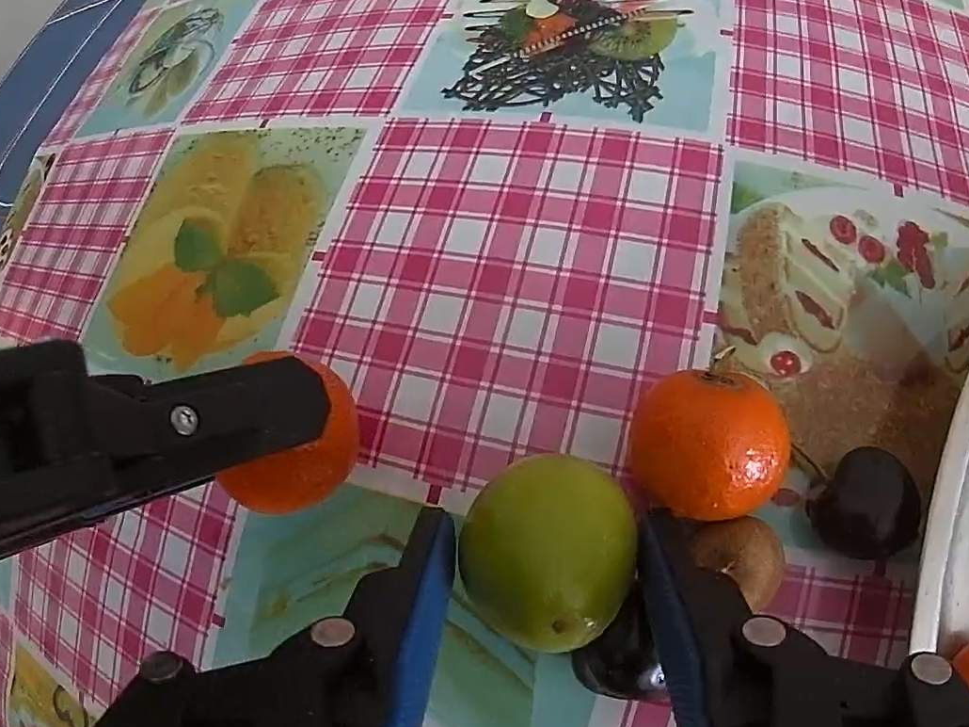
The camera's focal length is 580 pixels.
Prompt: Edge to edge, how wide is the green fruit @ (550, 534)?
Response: 3.5 cm

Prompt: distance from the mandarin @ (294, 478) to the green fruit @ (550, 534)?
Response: 6.2 cm

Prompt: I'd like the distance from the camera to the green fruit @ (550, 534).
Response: 10.3 cm

